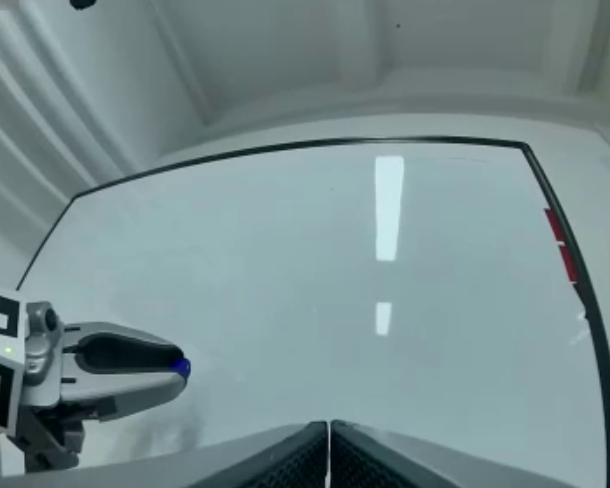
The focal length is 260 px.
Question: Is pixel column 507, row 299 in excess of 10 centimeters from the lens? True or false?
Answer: True.

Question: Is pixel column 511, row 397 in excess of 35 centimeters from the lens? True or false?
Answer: False.

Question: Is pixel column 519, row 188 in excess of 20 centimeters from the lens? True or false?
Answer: True.

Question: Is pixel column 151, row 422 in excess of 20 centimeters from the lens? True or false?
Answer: True.

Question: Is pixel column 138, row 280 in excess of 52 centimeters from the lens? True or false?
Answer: False.

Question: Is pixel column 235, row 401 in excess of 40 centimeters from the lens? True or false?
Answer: False.

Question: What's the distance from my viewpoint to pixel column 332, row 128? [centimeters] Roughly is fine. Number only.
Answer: 119

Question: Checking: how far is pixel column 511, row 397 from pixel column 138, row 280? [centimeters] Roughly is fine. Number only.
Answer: 51

